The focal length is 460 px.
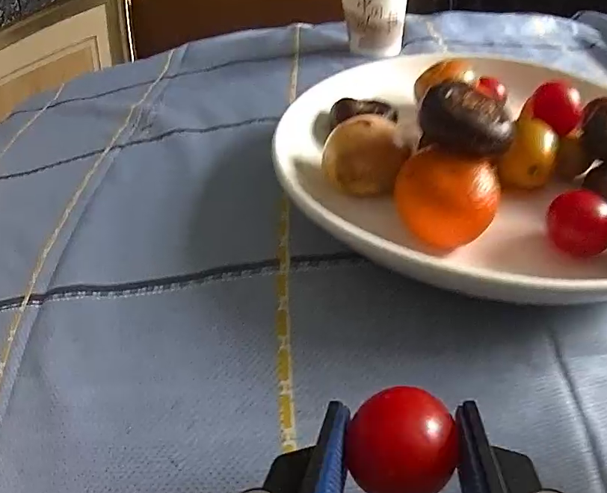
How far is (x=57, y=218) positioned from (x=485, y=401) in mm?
288

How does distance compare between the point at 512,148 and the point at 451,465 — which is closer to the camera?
the point at 451,465

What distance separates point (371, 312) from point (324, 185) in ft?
0.263

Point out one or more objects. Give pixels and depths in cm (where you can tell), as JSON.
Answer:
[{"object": "glossy red tomato", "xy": [403, 445], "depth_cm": 9.7}, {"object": "white bowl", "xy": [332, 200]}, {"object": "blue checked tablecloth", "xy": [108, 275], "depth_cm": 23.5}]

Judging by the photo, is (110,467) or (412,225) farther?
(412,225)

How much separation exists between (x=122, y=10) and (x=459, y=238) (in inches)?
48.21

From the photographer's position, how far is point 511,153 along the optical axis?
214mm

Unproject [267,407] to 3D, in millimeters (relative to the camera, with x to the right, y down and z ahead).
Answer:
(-15, 59, 164)

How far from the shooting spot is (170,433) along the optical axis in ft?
0.527

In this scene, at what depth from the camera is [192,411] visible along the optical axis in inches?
6.57

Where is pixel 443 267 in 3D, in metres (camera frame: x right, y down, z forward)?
(0.048, 0.007, 0.153)

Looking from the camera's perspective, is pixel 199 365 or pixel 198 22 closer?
pixel 199 365

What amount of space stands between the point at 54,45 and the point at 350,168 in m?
1.256

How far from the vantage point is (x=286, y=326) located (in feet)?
0.625

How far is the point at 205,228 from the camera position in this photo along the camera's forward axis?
0.251 m

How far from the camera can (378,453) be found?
98mm

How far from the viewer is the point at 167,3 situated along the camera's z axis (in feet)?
3.645

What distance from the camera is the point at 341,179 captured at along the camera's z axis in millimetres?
227
